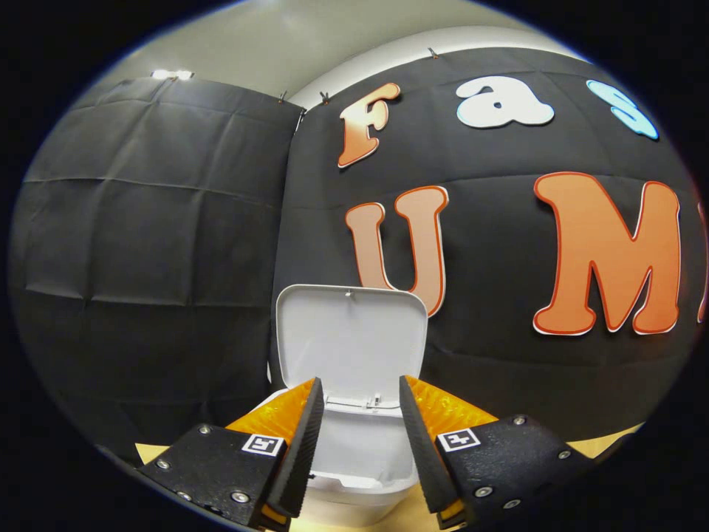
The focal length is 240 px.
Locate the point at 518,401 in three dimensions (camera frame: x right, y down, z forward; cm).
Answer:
(33.7, 30.9, 31.4)

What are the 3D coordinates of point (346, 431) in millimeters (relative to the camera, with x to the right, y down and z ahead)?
(-11, 282, 271)

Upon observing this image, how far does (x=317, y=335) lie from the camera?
0.968ft

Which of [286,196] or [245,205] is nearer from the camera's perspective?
[245,205]

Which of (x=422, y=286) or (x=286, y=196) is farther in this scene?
(x=286, y=196)

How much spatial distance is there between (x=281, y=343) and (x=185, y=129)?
2.851 ft

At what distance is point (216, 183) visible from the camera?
64.0 centimetres

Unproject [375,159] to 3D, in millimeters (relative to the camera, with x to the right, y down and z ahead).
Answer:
(59, -334, 593)

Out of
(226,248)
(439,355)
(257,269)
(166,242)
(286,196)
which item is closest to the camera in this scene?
(439,355)

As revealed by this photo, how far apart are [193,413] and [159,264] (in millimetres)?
557

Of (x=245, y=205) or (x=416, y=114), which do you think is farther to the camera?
(x=245, y=205)

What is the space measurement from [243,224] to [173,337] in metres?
0.470

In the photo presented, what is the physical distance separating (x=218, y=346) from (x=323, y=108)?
44.93 inches

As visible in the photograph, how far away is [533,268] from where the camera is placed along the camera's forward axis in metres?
0.319

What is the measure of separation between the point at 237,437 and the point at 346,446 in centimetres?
32.2

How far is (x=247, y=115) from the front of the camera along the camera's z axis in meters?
0.712

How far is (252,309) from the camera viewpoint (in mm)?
713

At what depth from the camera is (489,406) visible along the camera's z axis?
1.188 ft

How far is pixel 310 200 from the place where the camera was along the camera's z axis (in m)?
0.773

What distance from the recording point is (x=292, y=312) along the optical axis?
12.03 inches

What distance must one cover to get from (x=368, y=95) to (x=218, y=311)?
0.973m

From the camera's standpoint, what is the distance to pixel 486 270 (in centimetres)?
38.6

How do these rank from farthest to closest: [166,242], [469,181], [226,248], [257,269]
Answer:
[257,269], [226,248], [166,242], [469,181]
